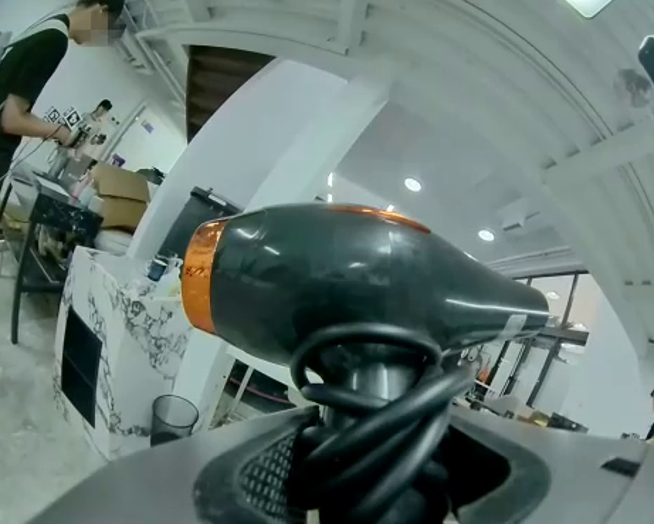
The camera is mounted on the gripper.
1. Let me know the depth of the hair dryer at (x=358, y=274). Use metres. Format: JSON
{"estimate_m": 0.08}
2. What's the camera depth reading for the spot at (x=264, y=331) (metres)? Format: JSON
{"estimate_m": 0.09}
3. Where along the depth axis is the spot at (x=500, y=117), counting from the camera (metres)? Format: JSON
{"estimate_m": 1.15}
4. For this image, determine the depth of the spot at (x=217, y=203). Use metres. Format: JSON
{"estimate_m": 1.39}
5. Tell me how far into the scene the spot at (x=502, y=161) sits, measured from the camera. Use metres. Format: JSON
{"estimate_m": 1.42}
6. Checking: how far is the spot at (x=217, y=203) from the hair dryer at (x=358, y=274) (metres)? Format: JSON
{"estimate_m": 1.55}
